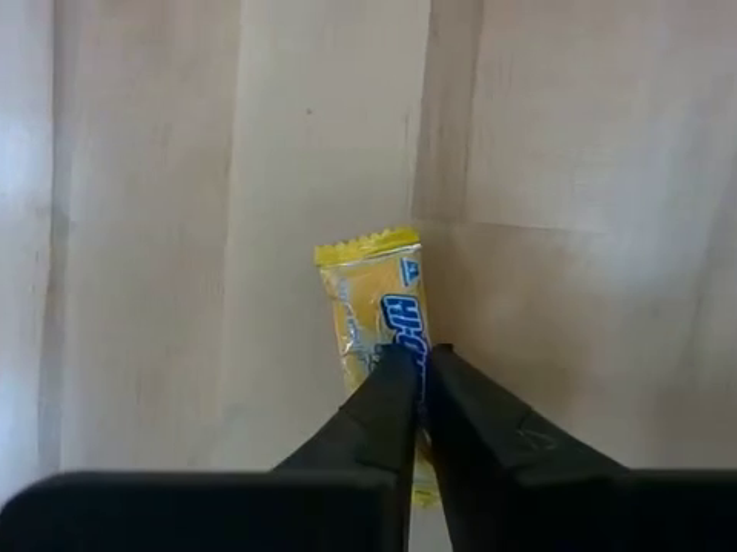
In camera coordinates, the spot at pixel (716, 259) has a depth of 9.9 centimetres.
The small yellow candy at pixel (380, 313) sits 10.3 centimetres from the camera.
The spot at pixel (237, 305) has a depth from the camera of 11.8 centimetres.
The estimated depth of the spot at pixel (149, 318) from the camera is 12.3 centimetres.
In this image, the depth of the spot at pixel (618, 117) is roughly 10.1 centimetres.
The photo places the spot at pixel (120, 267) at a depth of 12.3 centimetres.
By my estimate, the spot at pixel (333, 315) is 10.8 centimetres from the camera.
